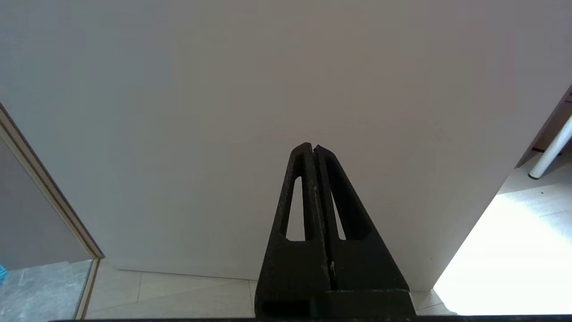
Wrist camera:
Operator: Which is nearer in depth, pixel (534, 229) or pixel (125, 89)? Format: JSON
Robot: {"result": "pixel (125, 89)"}
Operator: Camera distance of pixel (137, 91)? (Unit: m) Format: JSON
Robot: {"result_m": 0.481}
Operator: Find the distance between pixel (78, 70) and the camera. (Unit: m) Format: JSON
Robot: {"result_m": 0.467}
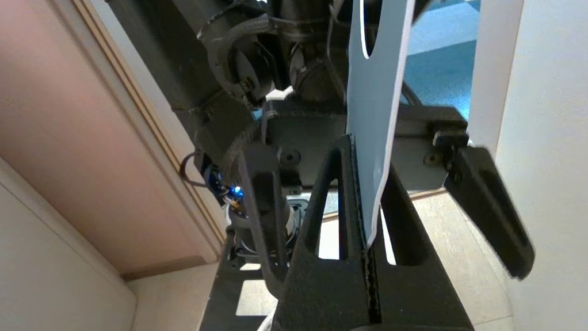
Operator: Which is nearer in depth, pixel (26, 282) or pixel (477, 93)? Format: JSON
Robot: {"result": "pixel (26, 282)"}
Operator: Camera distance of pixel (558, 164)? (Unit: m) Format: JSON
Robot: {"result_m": 0.594}
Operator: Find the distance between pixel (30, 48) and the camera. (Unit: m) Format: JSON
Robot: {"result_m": 0.772}
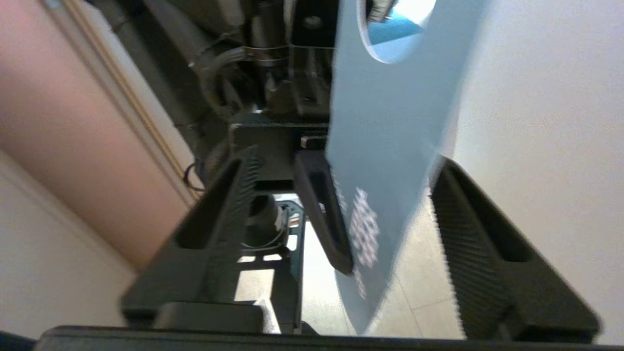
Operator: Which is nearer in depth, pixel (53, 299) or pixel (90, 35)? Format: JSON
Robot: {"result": "pixel (90, 35)"}
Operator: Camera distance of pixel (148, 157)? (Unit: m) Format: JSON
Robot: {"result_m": 0.893}
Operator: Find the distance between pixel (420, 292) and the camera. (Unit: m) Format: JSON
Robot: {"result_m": 0.973}
